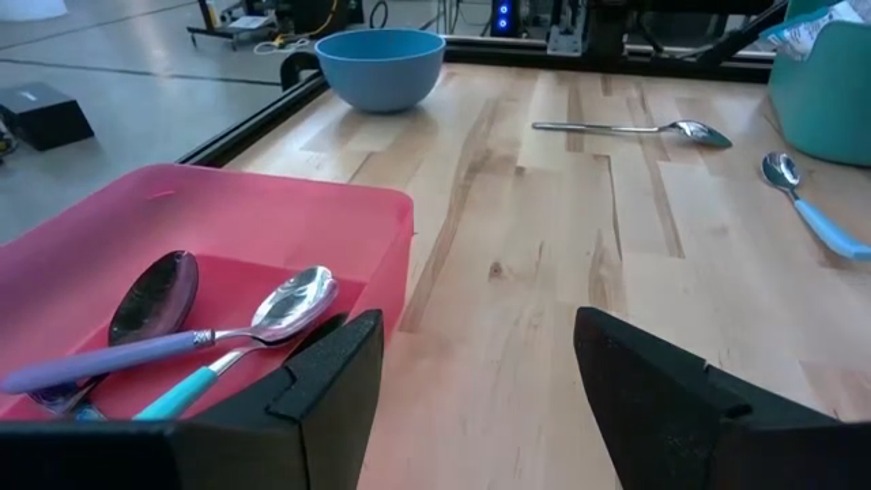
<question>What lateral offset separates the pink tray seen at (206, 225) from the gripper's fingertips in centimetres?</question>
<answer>Left by 17.0 cm.</answer>
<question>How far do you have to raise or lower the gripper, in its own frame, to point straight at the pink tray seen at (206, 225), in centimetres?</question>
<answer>Down by 3.1 cm.</answer>
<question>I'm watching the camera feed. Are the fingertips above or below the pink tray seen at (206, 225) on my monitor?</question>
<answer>Below.</answer>
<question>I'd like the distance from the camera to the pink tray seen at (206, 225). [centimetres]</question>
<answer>29.8 cm.</answer>
